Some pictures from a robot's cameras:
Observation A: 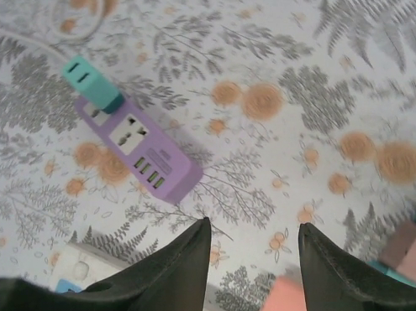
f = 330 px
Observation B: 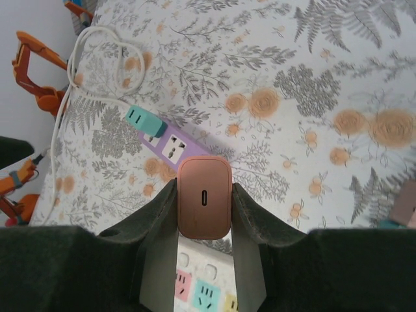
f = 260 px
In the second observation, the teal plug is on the left.
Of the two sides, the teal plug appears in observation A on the left.
